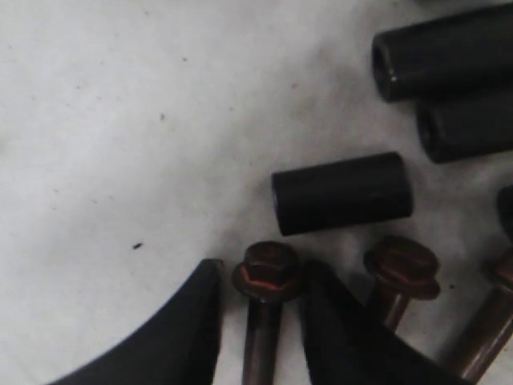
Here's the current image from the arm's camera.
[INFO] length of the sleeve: 3 centimetres
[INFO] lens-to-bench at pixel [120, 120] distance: 11 centimetres
